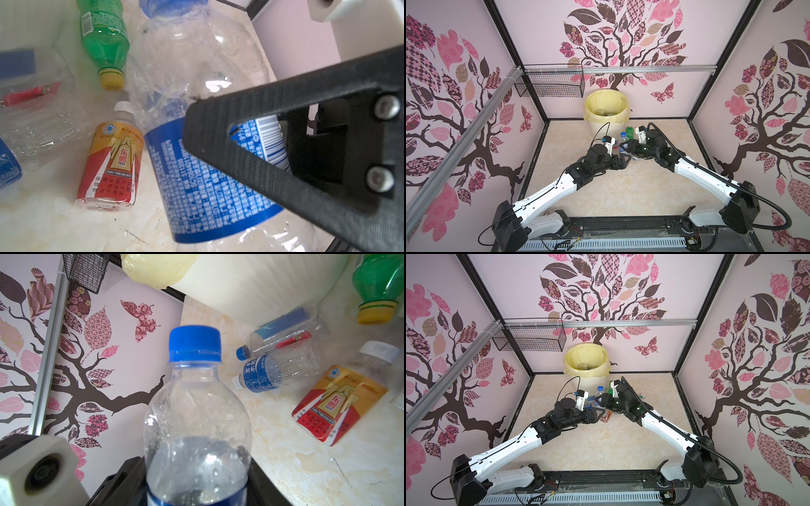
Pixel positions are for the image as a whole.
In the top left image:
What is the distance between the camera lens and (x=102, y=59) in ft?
1.11

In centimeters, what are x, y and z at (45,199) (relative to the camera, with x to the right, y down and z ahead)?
(-16.9, 7.8, 27.1)

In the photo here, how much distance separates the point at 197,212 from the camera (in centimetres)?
7.6

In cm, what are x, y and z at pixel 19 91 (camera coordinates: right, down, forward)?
(-17.9, -3.0, 25.8)

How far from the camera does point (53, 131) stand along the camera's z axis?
25.1 cm

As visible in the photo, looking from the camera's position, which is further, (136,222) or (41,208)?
(136,222)

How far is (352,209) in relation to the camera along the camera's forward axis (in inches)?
2.17

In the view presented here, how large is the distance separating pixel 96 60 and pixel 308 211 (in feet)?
1.14

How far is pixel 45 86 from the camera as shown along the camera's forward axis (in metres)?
0.27

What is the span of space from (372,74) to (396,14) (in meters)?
0.05

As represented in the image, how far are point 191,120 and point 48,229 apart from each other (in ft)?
0.88

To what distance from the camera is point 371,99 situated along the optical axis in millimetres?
61

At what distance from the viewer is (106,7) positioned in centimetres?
35.4

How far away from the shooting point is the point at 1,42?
0.27 m

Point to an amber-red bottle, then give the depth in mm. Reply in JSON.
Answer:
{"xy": [111, 162], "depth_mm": 263}

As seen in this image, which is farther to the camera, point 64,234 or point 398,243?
point 64,234

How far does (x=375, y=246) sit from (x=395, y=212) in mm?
11

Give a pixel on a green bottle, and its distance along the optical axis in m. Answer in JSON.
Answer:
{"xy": [102, 35], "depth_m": 0.335}

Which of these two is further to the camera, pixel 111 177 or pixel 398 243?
pixel 111 177
